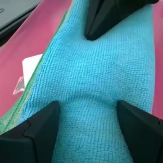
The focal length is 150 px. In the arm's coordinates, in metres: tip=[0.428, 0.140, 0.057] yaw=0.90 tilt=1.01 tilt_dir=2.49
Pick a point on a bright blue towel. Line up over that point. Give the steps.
Bright blue towel: pixel (101, 72)
Going straight down, the gripper lands at: (88, 108)
Gap right in the image ≈ 0.012 m
Gap up in the image ≈ 0.027 m
Image right, in the arm's axes = (cos(yaw), sin(yaw)) = (cos(0.90), sin(0.90)) = (0.622, 0.783)
Image up, in the arm's axes = (-sin(yaw), cos(yaw)) = (-0.783, 0.622)
Move = gap right * image right + gap up * image up = 0.012 * (0.622, 0.783) + 0.027 * (-0.783, 0.622) = (-0.014, 0.026) m
Goal = tip + move = (0.428, 0.140) + (-0.014, 0.026) = (0.414, 0.166) m
Length of the move = sqrt((-0.014)^2 + 0.026^2) = 0.030 m
Lined up before moving (within 0.02 m)? 0.030 >= 0.02, so no
